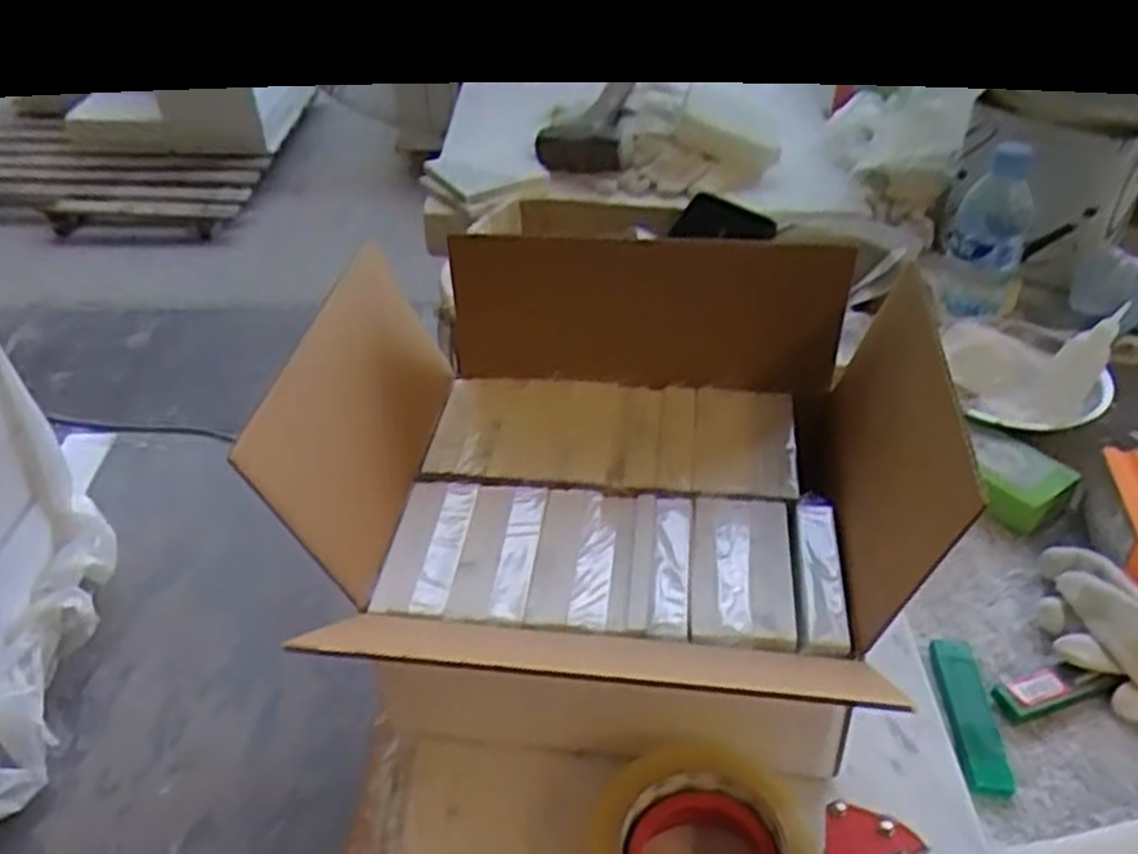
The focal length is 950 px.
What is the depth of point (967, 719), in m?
0.551
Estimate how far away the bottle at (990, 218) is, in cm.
86.6
